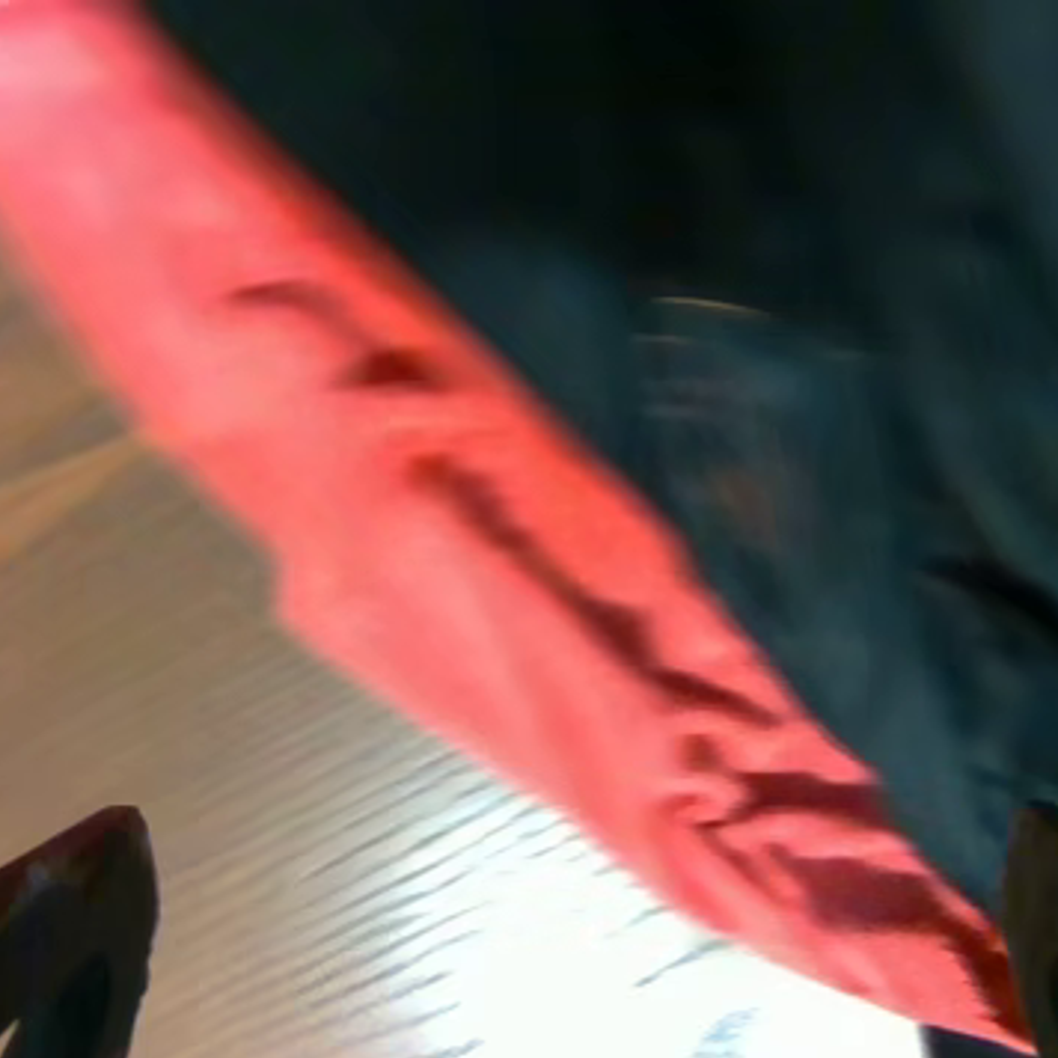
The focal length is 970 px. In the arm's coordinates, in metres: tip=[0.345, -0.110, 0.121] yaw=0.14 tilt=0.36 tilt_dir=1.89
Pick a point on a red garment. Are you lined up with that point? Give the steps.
Red garment: pixel (491, 583)
Going straight down, the gripper lands at: (609, 646)
Error right in the picture ≈ -0.025 m
Error up in the picture ≈ 0.014 m
Picture right, in the arm's axes = (cos(yaw), sin(yaw)) = (cos(0.14), sin(0.14)) = (0.990, 0.140)
Picture up, in the arm's axes = (-sin(yaw), cos(yaw)) = (-0.140, 0.990)
Move = error right × picture right + error up × picture up = -0.025 × (0.990, 0.140) + 0.014 × (-0.140, 0.990) = (-0.027, 0.010) m
Target = tip + move = (0.345, -0.110) + (-0.027, 0.010) = (0.318, -0.100) m
Distance to move = √((-0.027)² + 0.010²) = 0.029 m
Lined up (within 0.02 m)? 0.029 ≥ 0.02, so no
